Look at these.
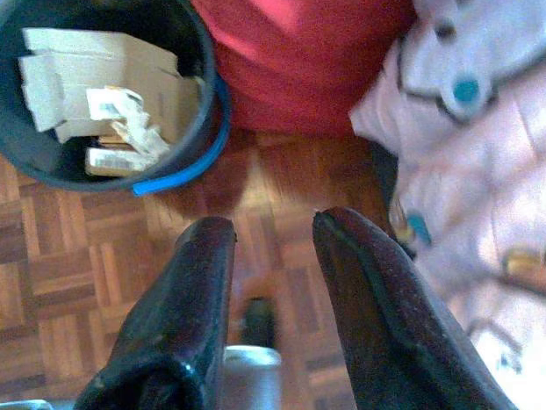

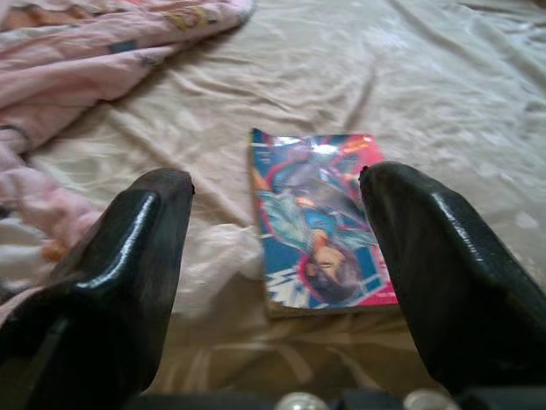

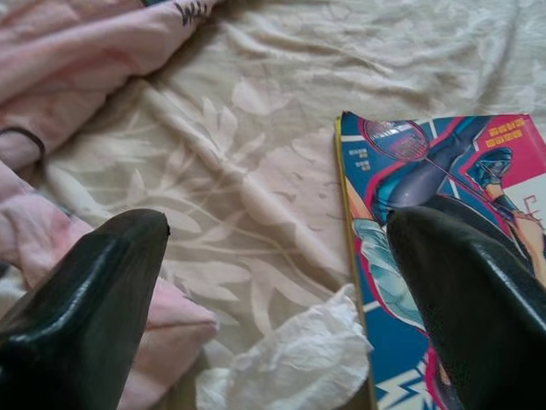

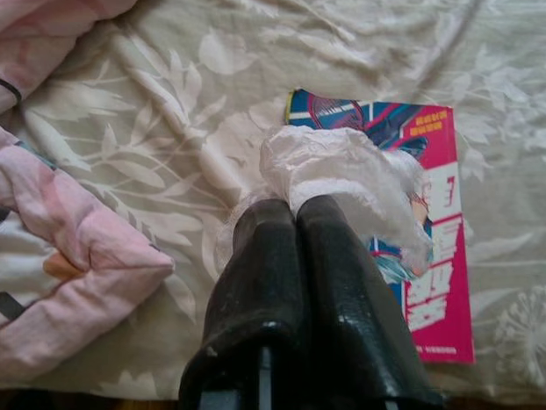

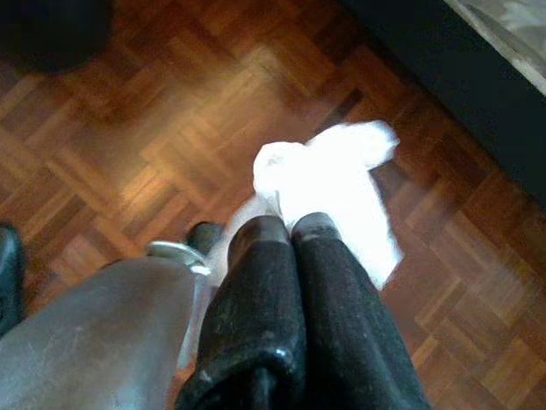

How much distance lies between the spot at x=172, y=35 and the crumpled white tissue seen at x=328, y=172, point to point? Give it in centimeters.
Approx. 63.4 cm.

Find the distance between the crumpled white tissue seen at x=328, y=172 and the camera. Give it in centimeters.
Approx. 11.9 cm.

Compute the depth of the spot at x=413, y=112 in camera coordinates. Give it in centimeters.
Approx. 67.9 cm.

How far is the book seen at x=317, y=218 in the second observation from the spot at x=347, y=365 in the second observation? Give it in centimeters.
Approx. 12.2 cm.

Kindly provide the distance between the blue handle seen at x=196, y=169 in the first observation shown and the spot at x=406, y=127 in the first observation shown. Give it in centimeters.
Approx. 32.3 cm.

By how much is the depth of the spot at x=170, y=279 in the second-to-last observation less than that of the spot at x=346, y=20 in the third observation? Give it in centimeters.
9.1 cm.

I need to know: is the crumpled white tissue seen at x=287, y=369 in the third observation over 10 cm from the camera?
Yes.

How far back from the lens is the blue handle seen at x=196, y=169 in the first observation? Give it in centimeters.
Approx. 54.4 cm.

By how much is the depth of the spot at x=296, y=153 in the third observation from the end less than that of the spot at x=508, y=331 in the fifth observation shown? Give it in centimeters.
45.6 cm.

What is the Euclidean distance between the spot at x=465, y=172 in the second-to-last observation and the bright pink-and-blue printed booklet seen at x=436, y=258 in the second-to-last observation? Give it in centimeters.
Approx. 8.4 cm.

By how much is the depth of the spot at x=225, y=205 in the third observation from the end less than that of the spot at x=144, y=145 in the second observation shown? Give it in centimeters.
12.9 cm.

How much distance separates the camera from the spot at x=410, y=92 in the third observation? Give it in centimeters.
Approx. 29.2 cm.

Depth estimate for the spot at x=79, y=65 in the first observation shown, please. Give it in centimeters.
Approx. 52.9 cm.

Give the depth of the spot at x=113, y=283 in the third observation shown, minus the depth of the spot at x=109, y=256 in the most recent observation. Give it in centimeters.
-57.8 cm.

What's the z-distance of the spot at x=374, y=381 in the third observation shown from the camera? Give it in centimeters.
Approx. 17.0 cm.

